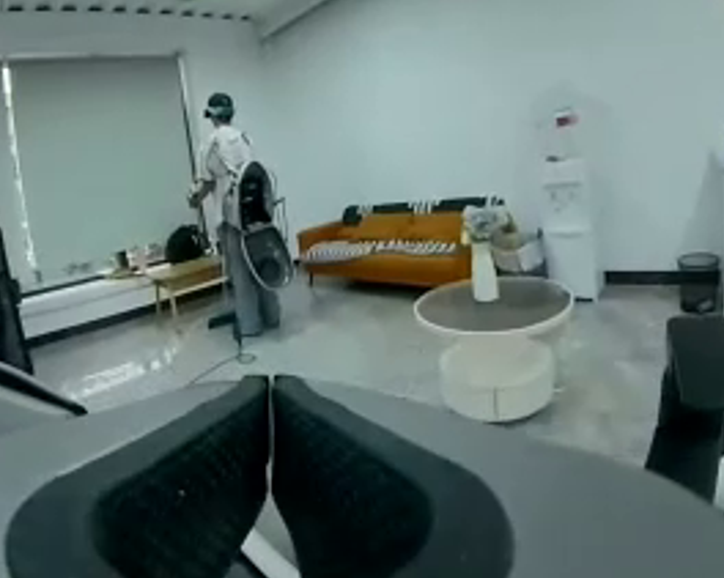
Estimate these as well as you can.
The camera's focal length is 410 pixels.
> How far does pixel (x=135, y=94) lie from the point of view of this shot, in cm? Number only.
320.3
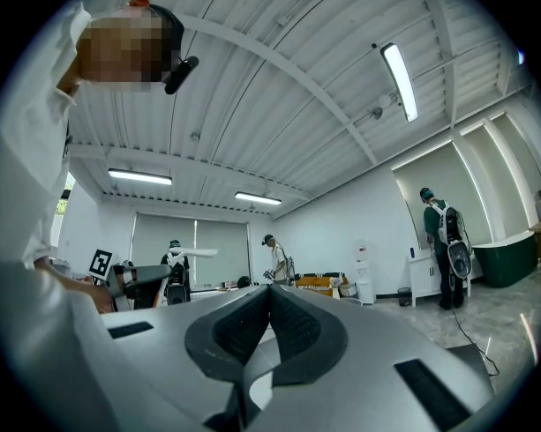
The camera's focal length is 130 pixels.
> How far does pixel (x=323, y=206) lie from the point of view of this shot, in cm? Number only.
343.1
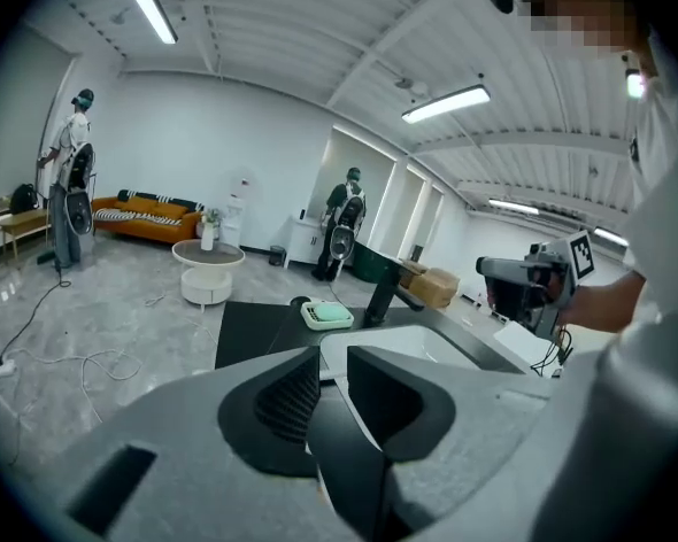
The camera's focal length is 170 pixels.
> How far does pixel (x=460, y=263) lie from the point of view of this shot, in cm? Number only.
487.1
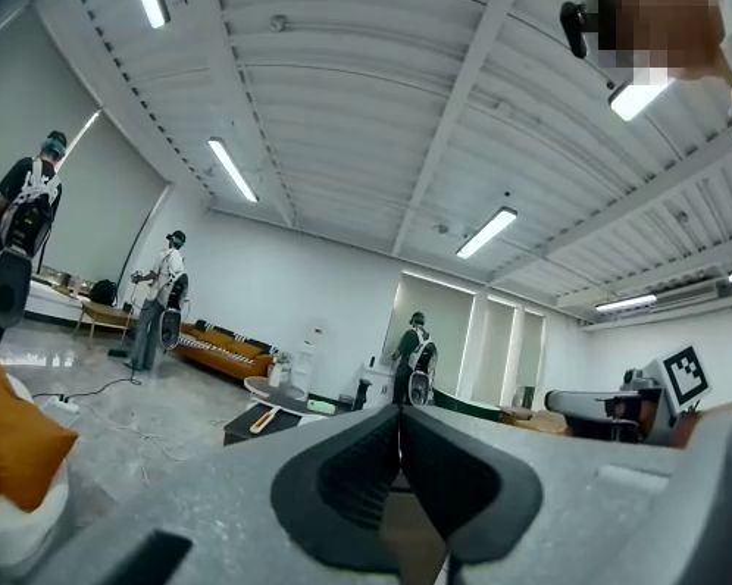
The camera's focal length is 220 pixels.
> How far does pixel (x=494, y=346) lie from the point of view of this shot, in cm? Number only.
385.1
